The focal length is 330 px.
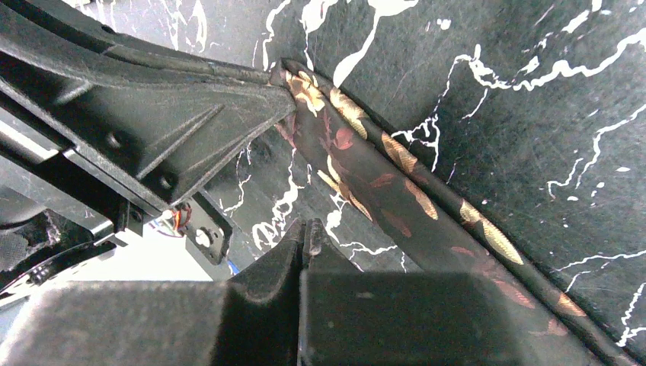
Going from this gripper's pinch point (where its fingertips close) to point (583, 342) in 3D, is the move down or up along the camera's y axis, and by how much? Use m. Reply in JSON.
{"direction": "down", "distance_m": 0.043}

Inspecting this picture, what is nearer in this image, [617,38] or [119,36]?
[617,38]

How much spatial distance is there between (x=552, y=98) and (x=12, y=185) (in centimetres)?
18.6

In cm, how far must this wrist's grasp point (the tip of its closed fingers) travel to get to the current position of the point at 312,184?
5.0

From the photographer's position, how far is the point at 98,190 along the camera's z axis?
141 millimetres

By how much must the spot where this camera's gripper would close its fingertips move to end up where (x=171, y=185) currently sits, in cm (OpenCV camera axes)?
(-6.5, -1.8, 0.9)

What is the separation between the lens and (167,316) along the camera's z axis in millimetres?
32

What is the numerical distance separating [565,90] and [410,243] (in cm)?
8.1

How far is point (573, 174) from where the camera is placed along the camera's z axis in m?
0.111

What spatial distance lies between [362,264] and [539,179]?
4.30 inches

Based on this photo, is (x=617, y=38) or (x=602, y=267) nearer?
(x=617, y=38)

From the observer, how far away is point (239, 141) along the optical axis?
162 mm

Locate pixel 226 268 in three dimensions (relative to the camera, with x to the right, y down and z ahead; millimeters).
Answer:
(-98, 83, 334)

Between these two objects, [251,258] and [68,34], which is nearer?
[68,34]

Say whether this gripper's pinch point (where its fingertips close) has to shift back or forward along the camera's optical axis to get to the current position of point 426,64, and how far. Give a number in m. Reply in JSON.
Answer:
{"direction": "back", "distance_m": 0.023}

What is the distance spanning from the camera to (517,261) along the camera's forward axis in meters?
0.132

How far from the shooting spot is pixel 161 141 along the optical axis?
0.145 metres

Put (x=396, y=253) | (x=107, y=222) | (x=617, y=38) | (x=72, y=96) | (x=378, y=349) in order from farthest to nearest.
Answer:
(x=396, y=253) > (x=107, y=222) > (x=72, y=96) > (x=617, y=38) > (x=378, y=349)

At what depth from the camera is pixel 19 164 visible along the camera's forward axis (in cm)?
11.2

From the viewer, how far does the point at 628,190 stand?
104 millimetres

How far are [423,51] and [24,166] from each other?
5.84 inches

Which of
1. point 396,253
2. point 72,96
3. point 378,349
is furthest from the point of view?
point 396,253

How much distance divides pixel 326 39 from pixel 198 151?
7.9 centimetres

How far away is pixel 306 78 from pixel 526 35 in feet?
0.296

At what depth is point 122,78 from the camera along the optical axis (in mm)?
117

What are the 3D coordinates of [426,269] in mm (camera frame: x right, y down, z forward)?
(46, 37, 148)

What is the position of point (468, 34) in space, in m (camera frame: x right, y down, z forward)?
(0.050, -0.052, 0.113)
